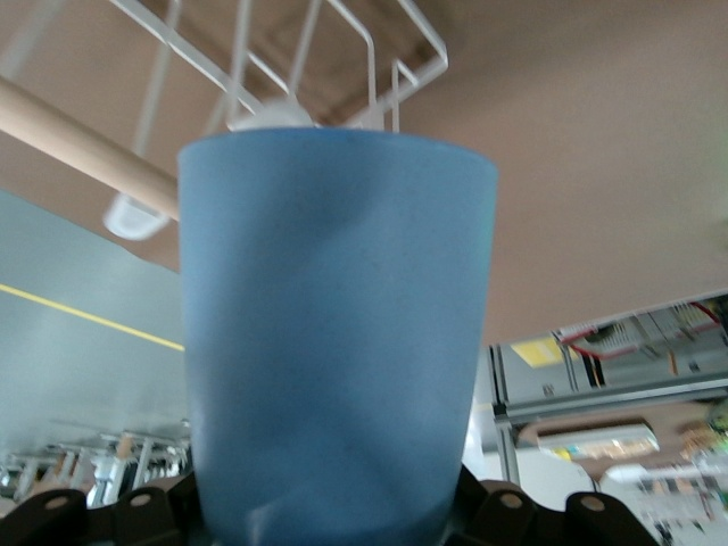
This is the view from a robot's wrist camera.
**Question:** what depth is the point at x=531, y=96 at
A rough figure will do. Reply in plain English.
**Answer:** The point at x=531, y=96 appears at a camera distance of 0.32 metres.

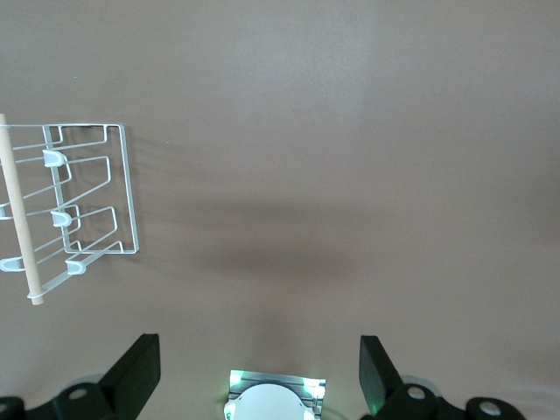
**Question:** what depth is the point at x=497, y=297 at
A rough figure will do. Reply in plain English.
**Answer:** The point at x=497, y=297 appears at a camera distance of 0.62 metres.

